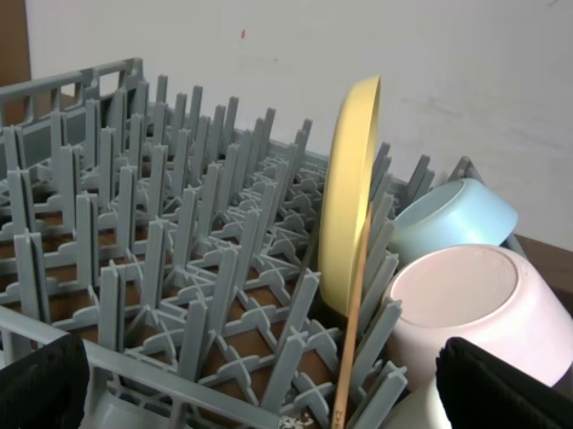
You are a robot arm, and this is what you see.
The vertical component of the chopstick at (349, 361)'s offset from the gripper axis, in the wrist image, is 129 millimeters down.
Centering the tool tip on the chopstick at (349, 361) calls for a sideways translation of 58 millimeters to the right.
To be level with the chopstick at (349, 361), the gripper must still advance 122 millimeters.
